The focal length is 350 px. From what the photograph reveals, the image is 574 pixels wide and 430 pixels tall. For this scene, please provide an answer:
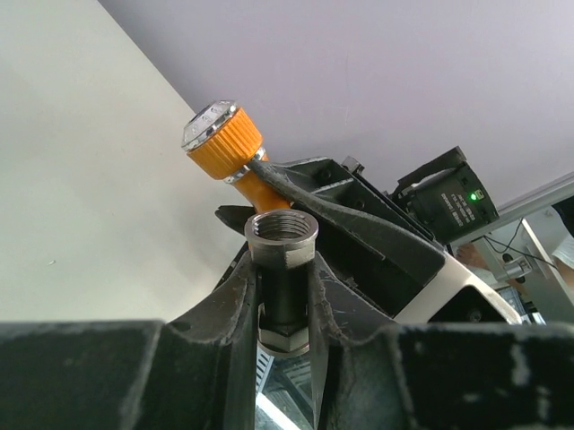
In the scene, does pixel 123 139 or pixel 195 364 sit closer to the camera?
pixel 195 364

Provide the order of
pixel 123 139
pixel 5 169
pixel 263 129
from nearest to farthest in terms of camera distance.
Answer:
pixel 5 169 < pixel 123 139 < pixel 263 129

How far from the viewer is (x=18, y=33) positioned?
0.50 metres

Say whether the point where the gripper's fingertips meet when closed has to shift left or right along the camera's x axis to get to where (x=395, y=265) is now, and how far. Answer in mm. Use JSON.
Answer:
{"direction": "right", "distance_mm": 68}

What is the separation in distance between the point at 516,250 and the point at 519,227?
70mm

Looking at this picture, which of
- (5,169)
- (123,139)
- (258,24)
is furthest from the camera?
(258,24)

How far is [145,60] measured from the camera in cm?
70.7

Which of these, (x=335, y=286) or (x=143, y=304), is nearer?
(x=335, y=286)

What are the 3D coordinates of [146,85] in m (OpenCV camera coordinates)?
(-0.276, -0.251, 0.669)

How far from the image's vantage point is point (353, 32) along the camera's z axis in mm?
647

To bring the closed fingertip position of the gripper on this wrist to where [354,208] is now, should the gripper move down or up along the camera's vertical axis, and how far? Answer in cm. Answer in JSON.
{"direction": "up", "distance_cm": 2.3}

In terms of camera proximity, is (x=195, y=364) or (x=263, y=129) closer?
(x=195, y=364)

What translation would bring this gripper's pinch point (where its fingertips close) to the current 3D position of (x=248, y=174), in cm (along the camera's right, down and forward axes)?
(-1.9, -4.0, 3.5)

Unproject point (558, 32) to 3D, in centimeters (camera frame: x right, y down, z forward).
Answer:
(44.5, -30.4, 57.4)

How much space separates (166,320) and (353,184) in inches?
13.87

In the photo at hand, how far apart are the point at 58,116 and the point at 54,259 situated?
0.723 ft

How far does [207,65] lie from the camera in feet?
2.43

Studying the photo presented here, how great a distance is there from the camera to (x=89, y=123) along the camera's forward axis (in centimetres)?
52.2

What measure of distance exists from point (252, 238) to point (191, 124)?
0.10m

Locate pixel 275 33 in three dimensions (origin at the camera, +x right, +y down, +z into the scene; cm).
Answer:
(-2.7, -35.7, 68.0)

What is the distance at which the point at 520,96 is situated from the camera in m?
0.63

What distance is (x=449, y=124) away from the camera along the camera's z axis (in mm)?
683

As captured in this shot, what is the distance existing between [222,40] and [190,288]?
50.6cm

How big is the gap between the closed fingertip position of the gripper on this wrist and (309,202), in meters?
0.05

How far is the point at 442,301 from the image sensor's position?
0.696 ft

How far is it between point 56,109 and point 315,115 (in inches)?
18.19

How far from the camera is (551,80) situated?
23.87 inches
